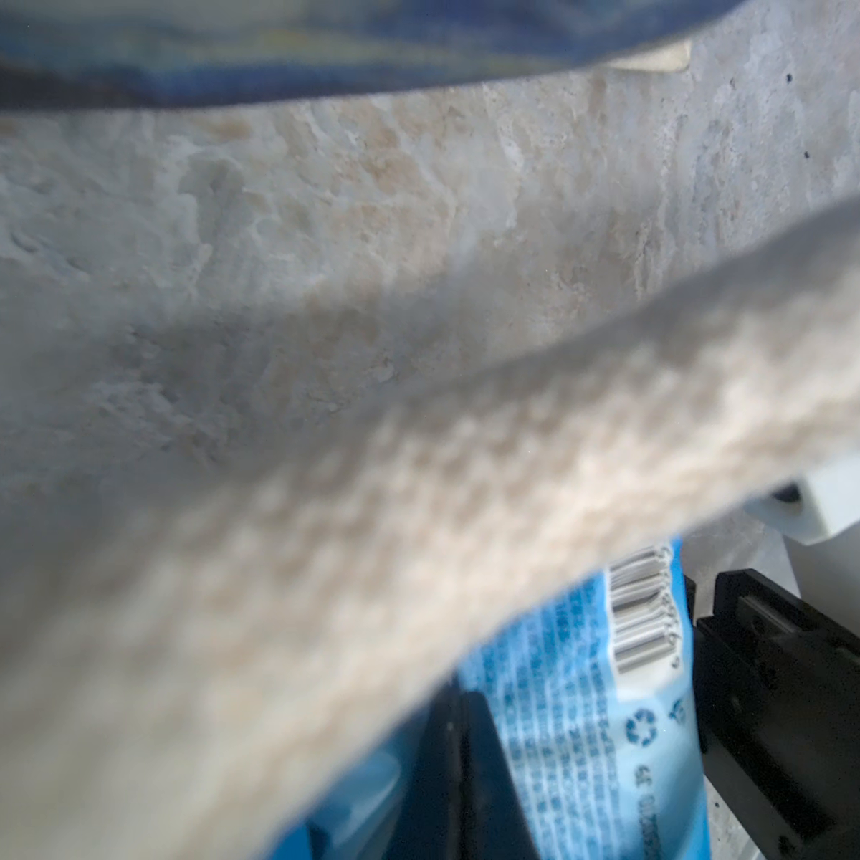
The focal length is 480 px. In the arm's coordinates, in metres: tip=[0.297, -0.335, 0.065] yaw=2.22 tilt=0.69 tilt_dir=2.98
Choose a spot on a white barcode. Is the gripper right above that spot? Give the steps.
White barcode: at (645, 619)
Going straight down, the gripper lands at: (368, 620)
Gap right in the picture ≈ 0.040 m
Gap up in the picture ≈ 0.012 m
Picture right, in the arm's axes = (cos(yaw), sin(yaw)) = (cos(2.22), sin(2.22)) = (-0.605, 0.797)
Picture up, in the arm's axes = (-sin(yaw), cos(yaw)) = (-0.797, -0.605)
Move = gap right × picture right + gap up × picture up = 0.040 × (-0.605, 0.797) + 0.012 × (-0.797, -0.605) = (-0.034, 0.025) m
Goal = tip + move = (0.297, -0.335) + (-0.034, 0.025) = (0.263, -0.310) m
Distance to move = √((-0.034)² + 0.025²) = 0.042 m
Lined up (within 0.02 m)? 0.042 ≥ 0.02, so no
